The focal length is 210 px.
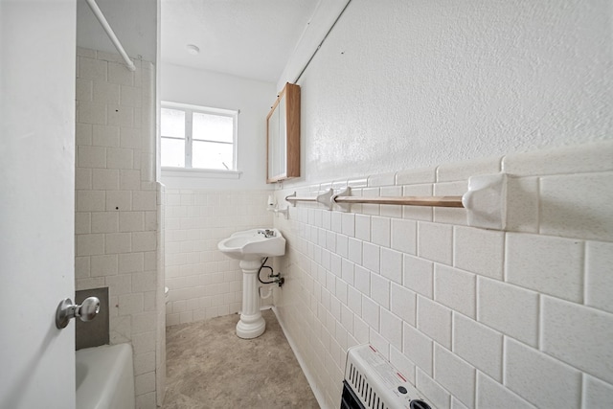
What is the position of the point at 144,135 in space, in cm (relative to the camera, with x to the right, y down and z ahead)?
(-95, -40, 122)

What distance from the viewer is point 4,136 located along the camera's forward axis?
380 mm

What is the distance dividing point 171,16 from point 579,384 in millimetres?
2467

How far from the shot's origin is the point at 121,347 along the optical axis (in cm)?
114

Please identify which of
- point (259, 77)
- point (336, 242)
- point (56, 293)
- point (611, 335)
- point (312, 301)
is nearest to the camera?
point (611, 335)

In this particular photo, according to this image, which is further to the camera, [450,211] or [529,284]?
[450,211]

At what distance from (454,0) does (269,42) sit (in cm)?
158

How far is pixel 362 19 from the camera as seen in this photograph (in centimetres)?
95

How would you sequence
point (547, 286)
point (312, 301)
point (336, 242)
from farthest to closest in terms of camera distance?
1. point (312, 301)
2. point (336, 242)
3. point (547, 286)

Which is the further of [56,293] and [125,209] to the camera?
[125,209]

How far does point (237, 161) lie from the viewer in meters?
2.26

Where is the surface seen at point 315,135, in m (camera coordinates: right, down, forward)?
(0.06, -0.47, 1.42)

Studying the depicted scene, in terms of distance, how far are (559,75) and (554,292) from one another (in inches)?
16.1

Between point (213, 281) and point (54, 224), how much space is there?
183 cm

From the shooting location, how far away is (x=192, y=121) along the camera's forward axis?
2172mm

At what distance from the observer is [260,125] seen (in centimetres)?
233

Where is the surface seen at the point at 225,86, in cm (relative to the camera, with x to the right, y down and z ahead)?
(-85, -124, 220)

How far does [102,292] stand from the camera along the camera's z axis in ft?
3.78

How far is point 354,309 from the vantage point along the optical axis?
3.13 feet

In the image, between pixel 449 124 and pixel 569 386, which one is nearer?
pixel 569 386

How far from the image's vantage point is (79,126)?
1.10 meters

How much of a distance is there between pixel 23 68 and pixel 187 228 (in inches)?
72.0

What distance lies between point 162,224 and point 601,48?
68.3 inches
